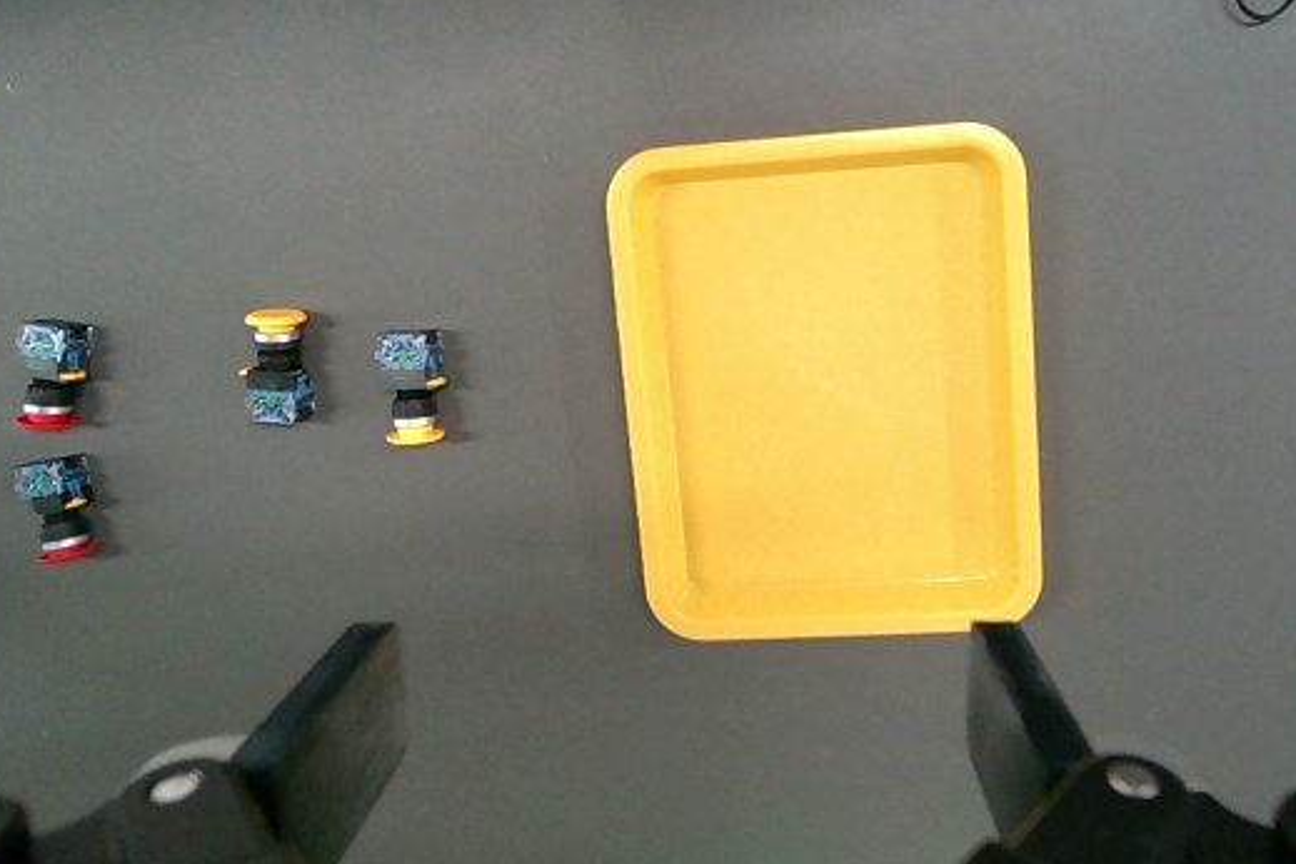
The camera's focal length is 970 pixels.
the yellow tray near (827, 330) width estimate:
26.3 centimeters
